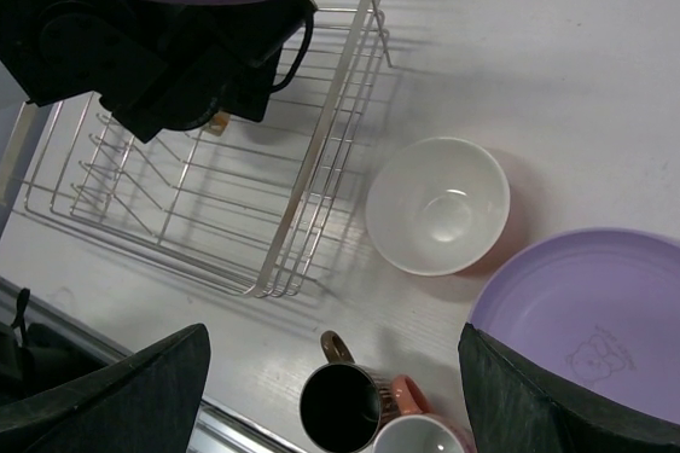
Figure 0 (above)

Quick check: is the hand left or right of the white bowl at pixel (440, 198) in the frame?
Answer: left
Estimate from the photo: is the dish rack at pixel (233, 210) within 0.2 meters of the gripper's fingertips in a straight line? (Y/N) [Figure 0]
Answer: N.
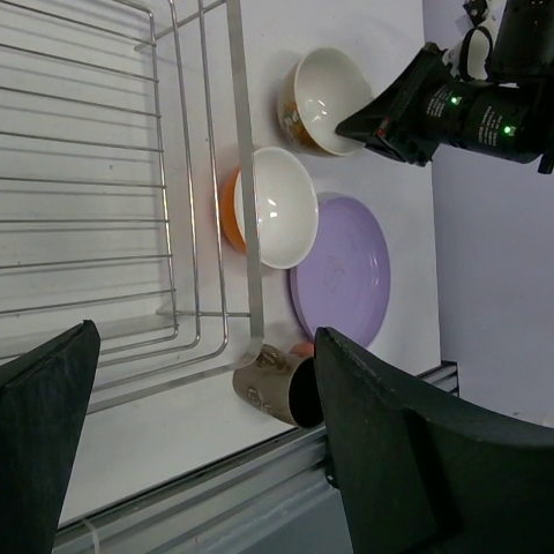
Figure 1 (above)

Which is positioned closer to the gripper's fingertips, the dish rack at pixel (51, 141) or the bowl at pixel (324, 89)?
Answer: dish rack
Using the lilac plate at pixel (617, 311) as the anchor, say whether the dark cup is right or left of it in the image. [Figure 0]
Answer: left
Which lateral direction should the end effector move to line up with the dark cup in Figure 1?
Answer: right
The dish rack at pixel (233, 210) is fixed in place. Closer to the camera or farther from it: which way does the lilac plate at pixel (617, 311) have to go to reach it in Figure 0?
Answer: farther
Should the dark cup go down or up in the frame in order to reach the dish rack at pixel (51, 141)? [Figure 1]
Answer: up
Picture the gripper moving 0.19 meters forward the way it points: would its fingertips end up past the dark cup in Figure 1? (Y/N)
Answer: Y.
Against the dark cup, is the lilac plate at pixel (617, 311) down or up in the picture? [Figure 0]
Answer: up
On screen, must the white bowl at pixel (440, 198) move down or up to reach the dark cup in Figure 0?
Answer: down
